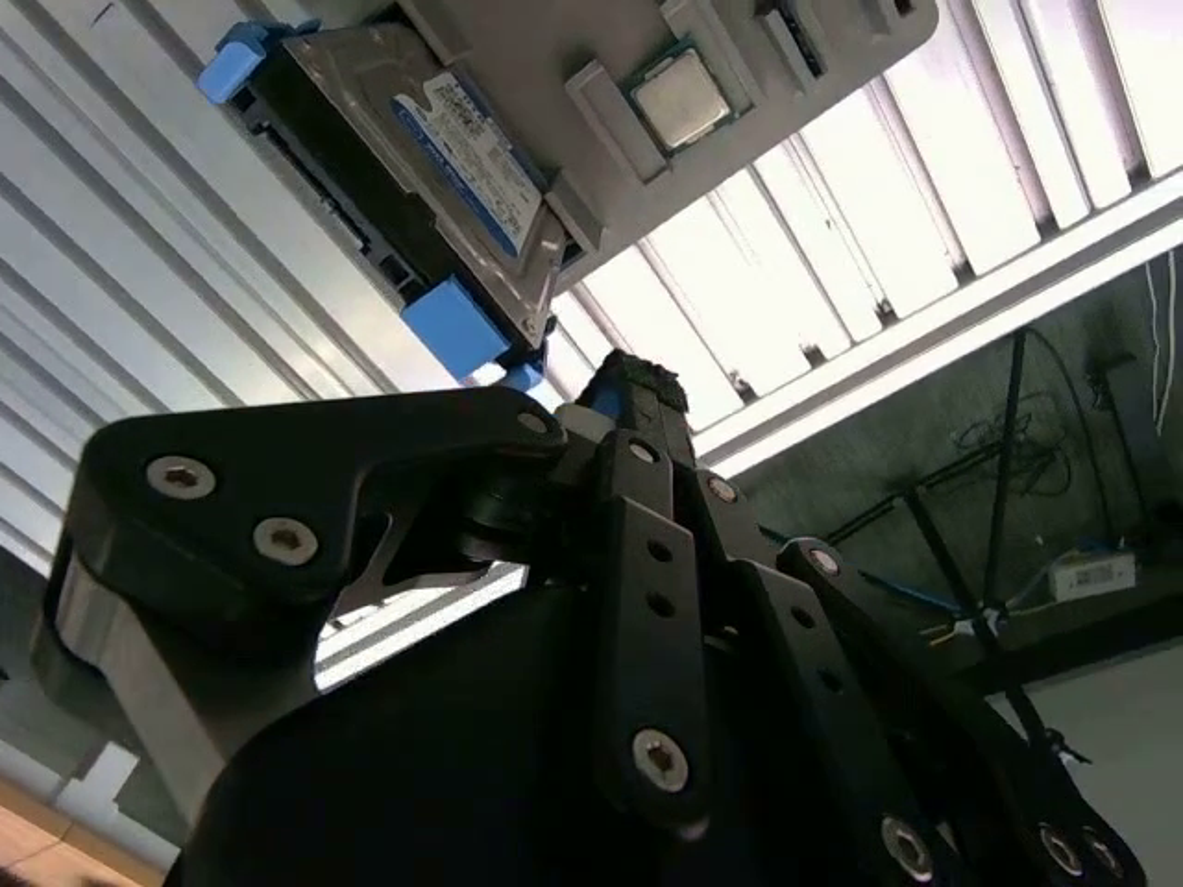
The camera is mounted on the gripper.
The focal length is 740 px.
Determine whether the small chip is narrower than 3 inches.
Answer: Yes
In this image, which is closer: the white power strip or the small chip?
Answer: The small chip is closest.
